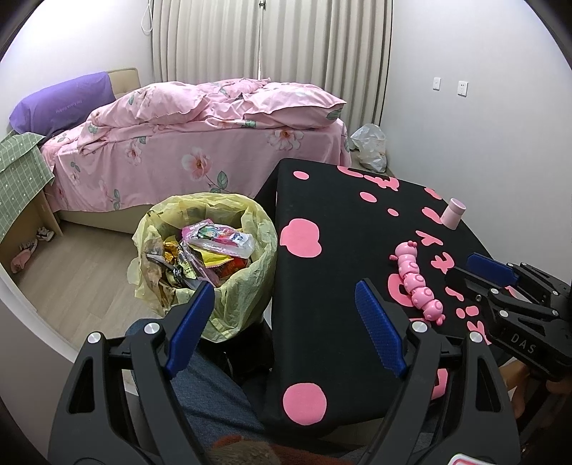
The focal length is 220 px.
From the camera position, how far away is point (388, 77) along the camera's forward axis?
173.5 centimetres

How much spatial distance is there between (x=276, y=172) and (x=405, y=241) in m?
0.40

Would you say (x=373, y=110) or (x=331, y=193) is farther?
(x=373, y=110)

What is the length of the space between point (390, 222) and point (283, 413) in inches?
15.27

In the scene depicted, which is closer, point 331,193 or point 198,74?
point 331,193

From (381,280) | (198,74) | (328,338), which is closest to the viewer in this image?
(328,338)

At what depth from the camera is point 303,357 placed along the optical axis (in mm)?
190

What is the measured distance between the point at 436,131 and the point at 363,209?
1.18 m

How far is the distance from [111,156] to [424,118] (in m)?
1.88

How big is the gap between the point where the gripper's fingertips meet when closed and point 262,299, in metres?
0.18

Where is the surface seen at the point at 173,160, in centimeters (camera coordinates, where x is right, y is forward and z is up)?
(-39.8, 70.0, 24.4)

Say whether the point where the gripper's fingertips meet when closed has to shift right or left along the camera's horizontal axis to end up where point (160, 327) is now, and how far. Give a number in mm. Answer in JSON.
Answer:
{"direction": "left", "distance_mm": 47}

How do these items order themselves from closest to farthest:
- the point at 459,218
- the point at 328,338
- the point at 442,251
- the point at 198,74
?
the point at 328,338 < the point at 442,251 < the point at 459,218 < the point at 198,74

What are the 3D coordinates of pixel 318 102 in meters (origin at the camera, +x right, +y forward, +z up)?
(0.099, 0.551, 0.358)

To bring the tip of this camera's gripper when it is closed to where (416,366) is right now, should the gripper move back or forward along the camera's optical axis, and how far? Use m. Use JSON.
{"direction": "back", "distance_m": 0.080}

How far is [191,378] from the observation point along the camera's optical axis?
0.20 metres

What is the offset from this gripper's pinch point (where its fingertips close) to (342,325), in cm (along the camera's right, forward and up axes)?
(6.6, 9.3, -7.4)

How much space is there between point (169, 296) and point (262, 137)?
539 mm

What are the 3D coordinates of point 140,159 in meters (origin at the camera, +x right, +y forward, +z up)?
(-0.563, 0.701, 0.269)

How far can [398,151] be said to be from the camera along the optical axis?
1.66 metres

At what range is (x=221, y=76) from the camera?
77.20 inches

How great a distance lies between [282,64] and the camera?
184.8cm

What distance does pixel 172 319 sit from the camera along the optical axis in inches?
3.02

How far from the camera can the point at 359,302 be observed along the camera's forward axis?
0.11 meters

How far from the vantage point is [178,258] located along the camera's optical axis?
353mm

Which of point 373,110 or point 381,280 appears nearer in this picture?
point 381,280

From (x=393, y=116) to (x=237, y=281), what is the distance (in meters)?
2.17
